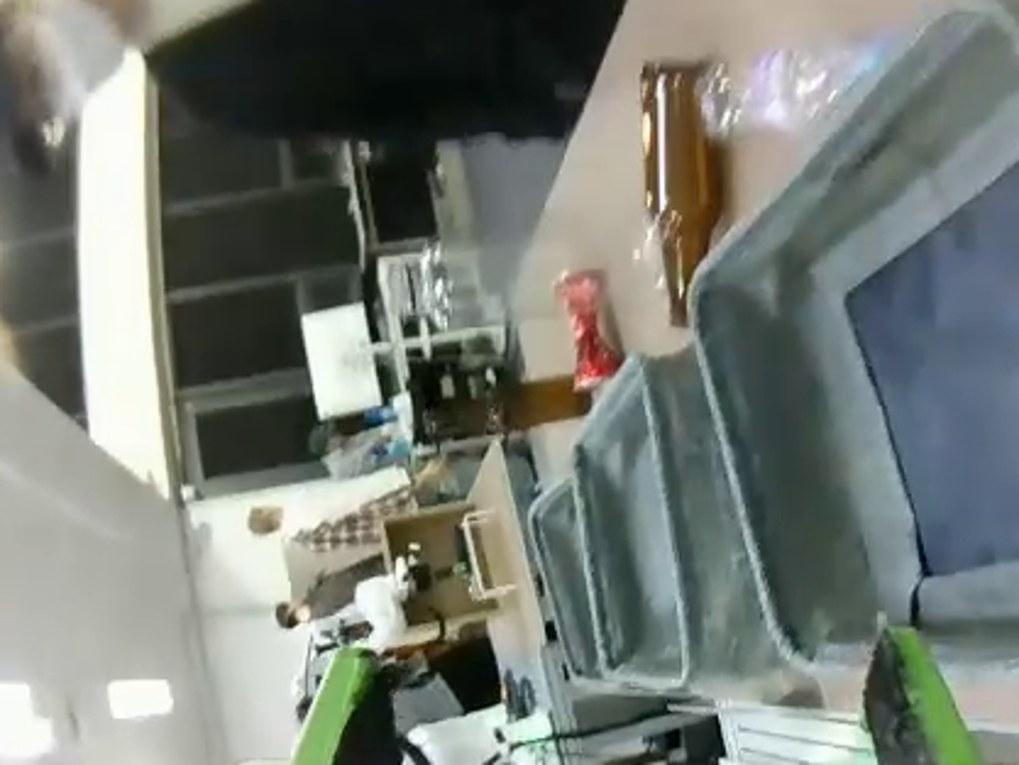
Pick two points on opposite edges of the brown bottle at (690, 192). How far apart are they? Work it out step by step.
Real size ≈ 5.5 cm
Opposite edges: (645, 195), (721, 191)
Size in the image = √((721 − 645)² + (195 − 191)²) = 76 px
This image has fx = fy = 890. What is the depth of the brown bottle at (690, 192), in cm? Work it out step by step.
Distance from the camera = focal length × real size ÷ size in the image = 890 × 5.5 ÷ 76 = 64.4 cm
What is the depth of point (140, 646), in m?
4.472
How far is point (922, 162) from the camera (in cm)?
37.7
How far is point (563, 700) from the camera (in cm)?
240.5
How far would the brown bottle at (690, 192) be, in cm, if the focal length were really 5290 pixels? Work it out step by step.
Distance from the camera = focal length × real size ÷ size in the image = 5290 × 5.5 ÷ 76 = 382.8 cm
